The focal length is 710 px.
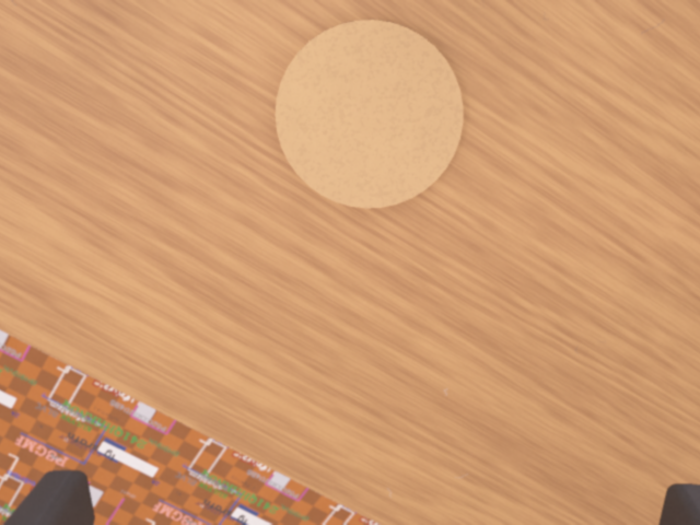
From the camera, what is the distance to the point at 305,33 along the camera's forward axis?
330 mm

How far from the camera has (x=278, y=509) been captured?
129.6 cm

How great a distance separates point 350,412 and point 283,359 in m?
0.052

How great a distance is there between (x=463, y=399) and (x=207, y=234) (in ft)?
0.565

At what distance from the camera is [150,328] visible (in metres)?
0.393

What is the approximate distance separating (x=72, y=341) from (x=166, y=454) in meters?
0.921

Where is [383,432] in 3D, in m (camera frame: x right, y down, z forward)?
(0.020, 0.100, 0.416)

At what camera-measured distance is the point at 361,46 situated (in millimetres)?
328

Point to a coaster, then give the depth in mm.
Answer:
(369, 114), 340 mm

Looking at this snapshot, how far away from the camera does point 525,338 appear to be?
0.390 meters

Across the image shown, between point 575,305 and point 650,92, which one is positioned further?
point 575,305

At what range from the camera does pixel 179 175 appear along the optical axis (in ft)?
1.178

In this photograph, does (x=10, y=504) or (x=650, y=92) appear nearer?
(x=650, y=92)

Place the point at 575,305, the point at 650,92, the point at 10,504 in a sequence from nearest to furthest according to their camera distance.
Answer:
the point at 650,92 → the point at 575,305 → the point at 10,504

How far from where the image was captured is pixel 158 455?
1.256 m

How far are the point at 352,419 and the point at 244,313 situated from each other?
0.091m

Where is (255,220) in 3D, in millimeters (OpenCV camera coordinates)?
(-49, -22, 367)

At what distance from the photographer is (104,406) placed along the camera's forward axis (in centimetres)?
121.8
